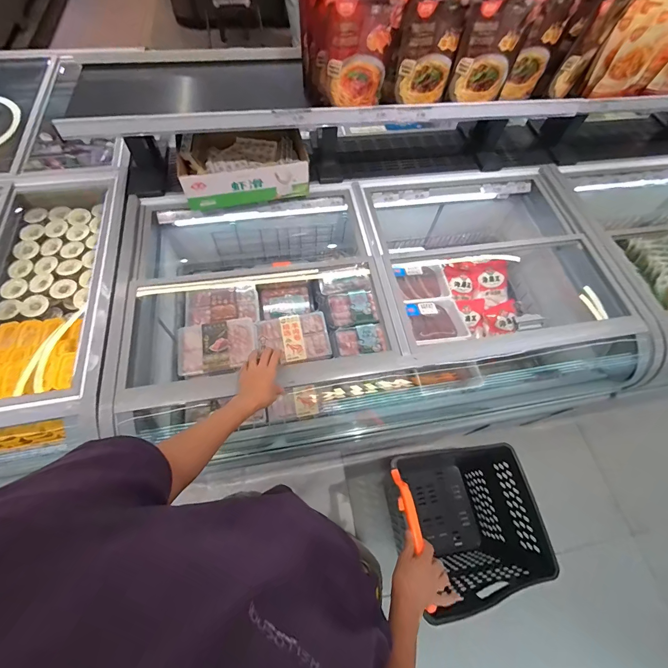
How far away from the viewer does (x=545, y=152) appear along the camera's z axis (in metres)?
1.225

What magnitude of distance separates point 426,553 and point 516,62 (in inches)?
48.19

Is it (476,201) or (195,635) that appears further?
(476,201)

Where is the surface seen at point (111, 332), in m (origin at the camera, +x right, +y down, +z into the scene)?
(-0.553, -0.006, 0.823)

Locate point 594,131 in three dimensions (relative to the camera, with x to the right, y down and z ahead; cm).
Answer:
(99.4, -77.5, 123.6)

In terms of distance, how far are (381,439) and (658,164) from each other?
60.35 inches

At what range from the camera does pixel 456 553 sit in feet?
4.318

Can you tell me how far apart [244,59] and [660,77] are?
1.265 meters

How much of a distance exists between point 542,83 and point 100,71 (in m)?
1.294

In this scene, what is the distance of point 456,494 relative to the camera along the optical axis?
1425mm

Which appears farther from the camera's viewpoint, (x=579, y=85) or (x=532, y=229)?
(x=532, y=229)

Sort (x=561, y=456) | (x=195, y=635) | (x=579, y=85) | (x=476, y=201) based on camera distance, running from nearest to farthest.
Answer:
(x=195, y=635) < (x=579, y=85) < (x=476, y=201) < (x=561, y=456)

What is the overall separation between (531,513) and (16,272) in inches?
84.39

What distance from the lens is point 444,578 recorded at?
0.666 meters

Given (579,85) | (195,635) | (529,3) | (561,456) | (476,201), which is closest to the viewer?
(195,635)

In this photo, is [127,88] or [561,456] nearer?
[127,88]

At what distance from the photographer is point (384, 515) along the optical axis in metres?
1.449

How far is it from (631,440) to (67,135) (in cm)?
230.9

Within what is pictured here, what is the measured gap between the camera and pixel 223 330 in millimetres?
1065

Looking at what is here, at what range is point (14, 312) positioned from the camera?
1.325 meters

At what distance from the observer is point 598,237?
109.6 centimetres

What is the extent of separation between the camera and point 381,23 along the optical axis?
2.426ft

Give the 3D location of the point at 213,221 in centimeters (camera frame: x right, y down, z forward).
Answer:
(-40.1, -37.7, 108.8)
